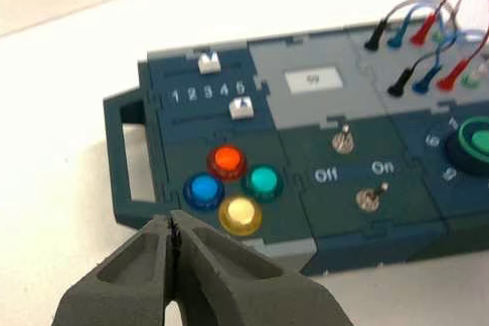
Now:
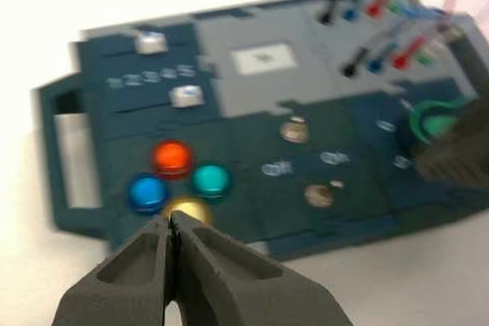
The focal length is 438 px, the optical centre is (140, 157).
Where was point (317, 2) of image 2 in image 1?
[363, 31]
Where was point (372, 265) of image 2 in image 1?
[424, 280]
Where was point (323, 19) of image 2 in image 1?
[368, 46]
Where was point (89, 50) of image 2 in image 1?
[154, 69]
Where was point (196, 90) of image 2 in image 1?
[251, 103]
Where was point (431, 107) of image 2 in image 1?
[477, 122]
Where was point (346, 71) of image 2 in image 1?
[392, 92]
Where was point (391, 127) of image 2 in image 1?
[438, 142]
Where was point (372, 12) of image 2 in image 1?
[416, 41]
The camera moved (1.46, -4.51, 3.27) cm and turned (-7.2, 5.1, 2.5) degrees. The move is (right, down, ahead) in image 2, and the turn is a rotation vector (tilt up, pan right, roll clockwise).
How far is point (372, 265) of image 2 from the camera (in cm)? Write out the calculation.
Match in image 1: (424, 280)
Lens distortion: small
Corrected for the turn = (424, 280) rotated by (7.2, -5.1, -2.5) degrees = (369, 207)
Parallax in y = 207 − 265 = -58 px
Pixels from centre = 207 − 157 = 50 px
Depth = (focal length × move down − pixels from centre × move ahead) / parallax = (438 × (-4.51) − 50 × 3.27) / (-58) = (-1975.38 − 163.5) / (-58) = -2138.88 / (-58) = 36.9 cm
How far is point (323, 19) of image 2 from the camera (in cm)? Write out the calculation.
Match in image 1: (368, 46)
Lens distortion: small
Corrected for the turn = (368, 46) rotated by (7.2, -5.1, -2.5) degrees = (323, -18)
Parallax in y = -18 − 19 = -37 px
Pixels from centre = -18 − 157 = -175 px
Depth = (focal length × move down − pixels from centre × move ahead) / parallax = (438 × (-4.51) − (-175) × 3.27) / (-37) = (-1975.38 − (-572.25)) / (-37) = -1403.13 / (-37) = 37.9 cm
